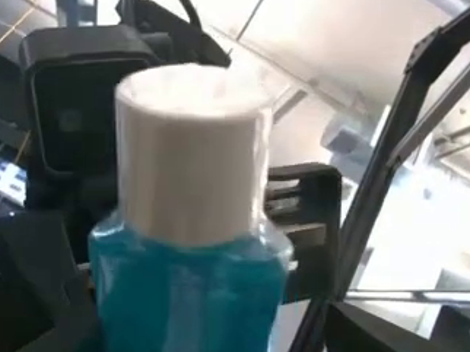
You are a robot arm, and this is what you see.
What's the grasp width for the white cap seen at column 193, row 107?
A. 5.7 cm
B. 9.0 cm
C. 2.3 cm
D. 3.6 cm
C

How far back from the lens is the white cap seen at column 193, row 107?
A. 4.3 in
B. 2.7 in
B

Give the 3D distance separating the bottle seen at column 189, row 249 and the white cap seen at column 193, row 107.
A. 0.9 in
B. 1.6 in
A

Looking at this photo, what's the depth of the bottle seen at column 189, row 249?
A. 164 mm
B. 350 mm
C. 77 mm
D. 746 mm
C

